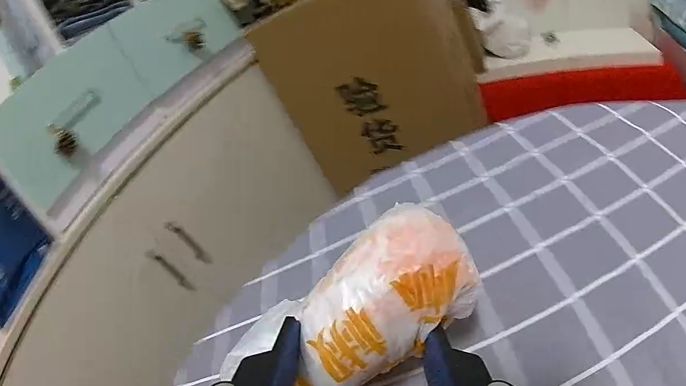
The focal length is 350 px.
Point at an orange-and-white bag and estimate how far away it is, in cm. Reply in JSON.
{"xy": [405, 277], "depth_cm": 11.1}
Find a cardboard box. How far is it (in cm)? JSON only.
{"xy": [370, 61], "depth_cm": 72.0}
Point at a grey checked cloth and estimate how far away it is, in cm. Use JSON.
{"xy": [642, 247], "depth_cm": 12.5}
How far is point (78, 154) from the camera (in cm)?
51.2
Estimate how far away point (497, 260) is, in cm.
16.0
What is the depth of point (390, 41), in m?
0.667
